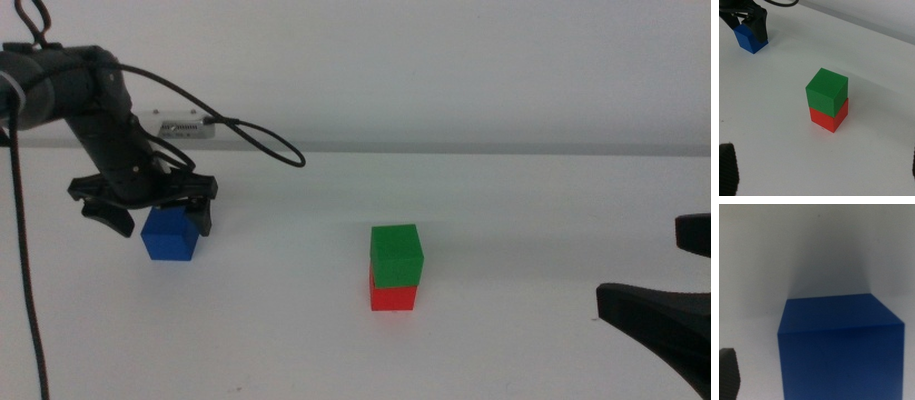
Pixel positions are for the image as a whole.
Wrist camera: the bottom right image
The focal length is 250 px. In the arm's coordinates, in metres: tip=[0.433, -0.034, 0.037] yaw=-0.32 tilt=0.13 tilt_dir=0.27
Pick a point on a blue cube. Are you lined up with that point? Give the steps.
Blue cube: pixel (840, 346)
Going straight down, the gripper lands at: (830, 366)
Offset right in the picture: about 0.003 m
Offset up in the picture: about 0.013 m
Picture right, in the arm's axes = (cos(yaw), sin(yaw)) = (cos(-0.32), sin(-0.32)) = (0.949, -0.315)
Picture up, in the arm's axes = (-sin(yaw), cos(yaw)) = (0.315, 0.949)
Move = offset right * picture right + offset up * picture up = 0.003 * (0.949, -0.315) + 0.013 * (0.315, 0.949) = (0.007, 0.011) m
Target = tip + move = (0.433, -0.034) + (0.007, 0.011) = (0.440, -0.023) m
Length of the move = sqrt(0.007^2 + 0.011^2) = 0.013 m
Lined up (within 0.02 m)? 0.013 < 0.02, so yes
